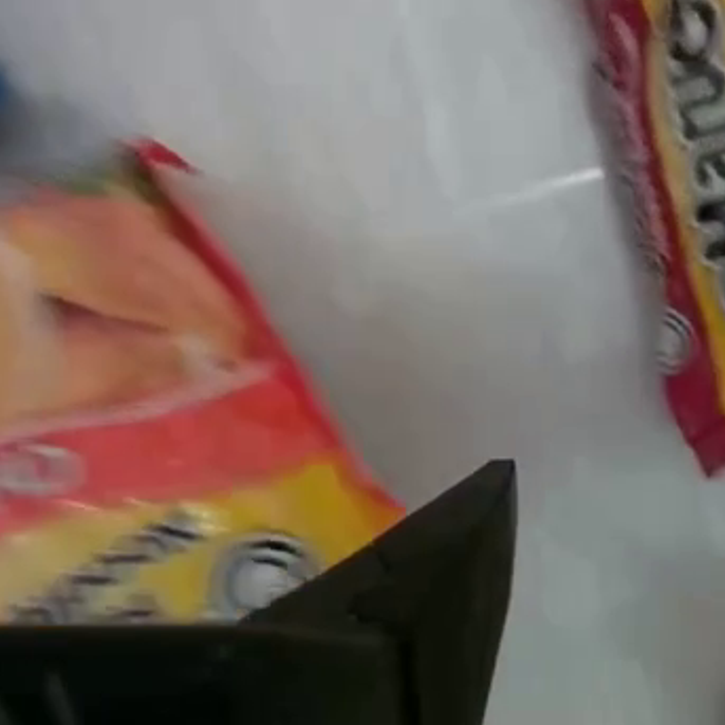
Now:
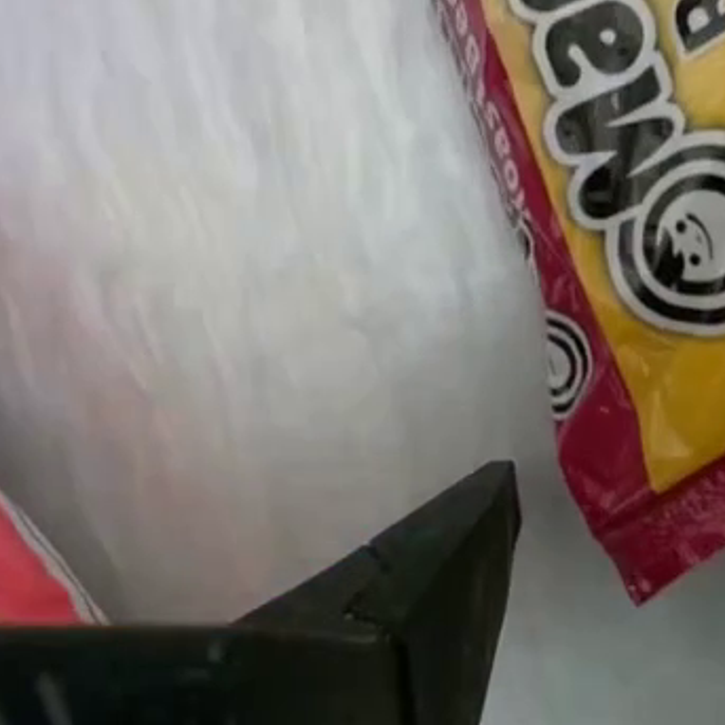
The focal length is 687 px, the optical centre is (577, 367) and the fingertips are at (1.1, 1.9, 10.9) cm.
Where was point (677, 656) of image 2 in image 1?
out of view
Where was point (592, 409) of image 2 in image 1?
[692, 367]
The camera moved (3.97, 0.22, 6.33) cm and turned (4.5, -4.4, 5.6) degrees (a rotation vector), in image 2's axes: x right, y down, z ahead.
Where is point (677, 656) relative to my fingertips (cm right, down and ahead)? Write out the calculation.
Same point in image 1: out of view, so can't triangulate
Depth ≈ 10.1 cm
Right of the camera = (x - centre x) × depth / focal length = (677 - 577) × 10.1 / 687 = 1.5 cm
Down from the camera = (y - centre y) × depth / focal length = (656 - 367) × 10.1 / 687 = 4.2 cm
From the fingertips = (right, down, depth) - fingertips = (1.5, 4.2, 10.1) - (1.1, 1.9, 10.9) = (0.4, 2.3, -0.8) cm
Between the fingers? no
